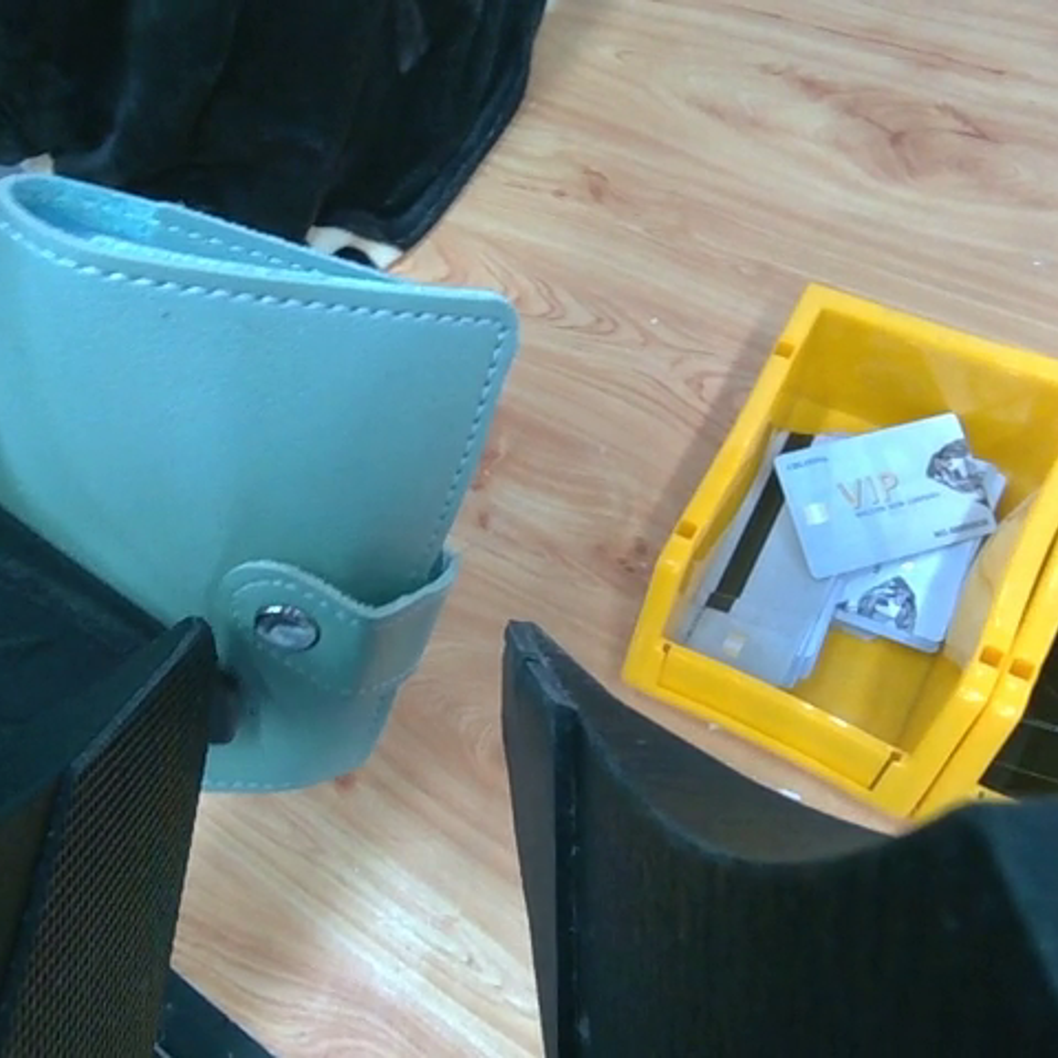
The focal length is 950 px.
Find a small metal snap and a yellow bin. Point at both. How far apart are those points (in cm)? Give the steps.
Small metal snap: pixel (285, 627), depth ≈ 14.9 cm
Yellow bin: pixel (869, 369), depth ≈ 41.0 cm
Offset in the image plane ≈ 23.8 cm
Depth offset = 41.0 - 14.9 = 26.1 cm
Straight-line distance = √(offset in the image plane² + depth offset²) = √(23.8² + 26.1²) = 35.3 cm
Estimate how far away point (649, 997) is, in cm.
6.8
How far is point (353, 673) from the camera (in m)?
0.16
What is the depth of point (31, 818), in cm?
7.7
